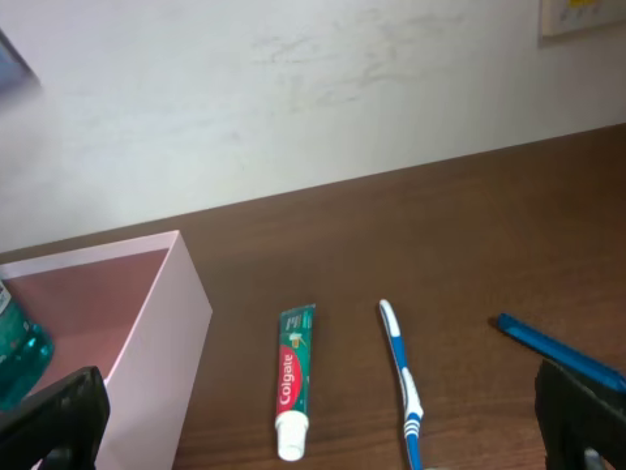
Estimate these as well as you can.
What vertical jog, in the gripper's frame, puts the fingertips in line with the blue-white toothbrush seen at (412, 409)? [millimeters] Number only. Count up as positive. -136
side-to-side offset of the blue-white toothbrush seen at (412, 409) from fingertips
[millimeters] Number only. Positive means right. 63
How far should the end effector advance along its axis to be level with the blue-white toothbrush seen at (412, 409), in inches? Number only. 4.8
